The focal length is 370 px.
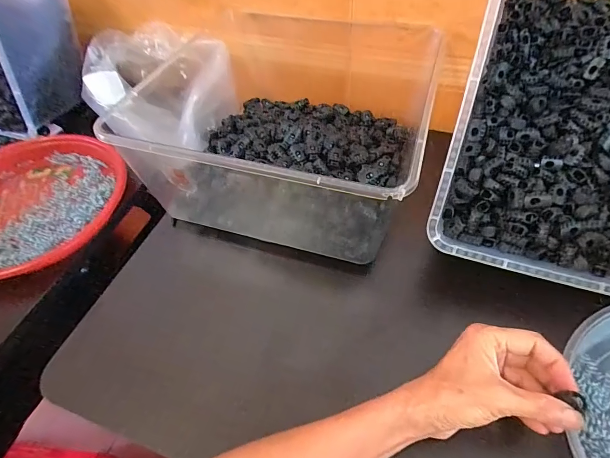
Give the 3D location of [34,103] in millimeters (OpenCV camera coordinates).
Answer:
(-419, -194, 572)

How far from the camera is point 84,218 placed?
47.1 cm

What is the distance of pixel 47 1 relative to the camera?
1.923ft

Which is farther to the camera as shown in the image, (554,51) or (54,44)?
(54,44)

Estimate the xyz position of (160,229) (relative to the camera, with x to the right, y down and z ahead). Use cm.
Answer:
(-18.3, 0.0, 46.5)

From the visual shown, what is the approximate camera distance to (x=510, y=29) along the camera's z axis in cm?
37.7

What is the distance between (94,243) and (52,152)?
186mm

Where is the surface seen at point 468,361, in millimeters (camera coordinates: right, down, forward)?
(125, 101, 282)

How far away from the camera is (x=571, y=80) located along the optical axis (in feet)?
1.228

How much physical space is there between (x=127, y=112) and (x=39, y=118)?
163mm

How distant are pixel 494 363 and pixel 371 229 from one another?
17.5 centimetres

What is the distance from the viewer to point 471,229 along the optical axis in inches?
13.50

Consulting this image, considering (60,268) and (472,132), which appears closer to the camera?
(472,132)

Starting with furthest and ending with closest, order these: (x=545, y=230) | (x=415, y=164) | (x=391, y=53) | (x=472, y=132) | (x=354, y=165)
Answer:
(x=391, y=53) > (x=354, y=165) > (x=472, y=132) > (x=545, y=230) > (x=415, y=164)

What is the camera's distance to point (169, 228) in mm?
461

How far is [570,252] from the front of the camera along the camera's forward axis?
1.073 ft

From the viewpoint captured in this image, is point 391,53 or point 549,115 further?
point 391,53

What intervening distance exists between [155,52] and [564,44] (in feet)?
1.777

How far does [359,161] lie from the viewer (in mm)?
410

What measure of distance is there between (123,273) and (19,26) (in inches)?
16.43

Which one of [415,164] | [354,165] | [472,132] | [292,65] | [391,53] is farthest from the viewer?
[292,65]

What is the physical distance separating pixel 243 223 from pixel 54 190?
297 millimetres

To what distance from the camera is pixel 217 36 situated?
21.97 inches
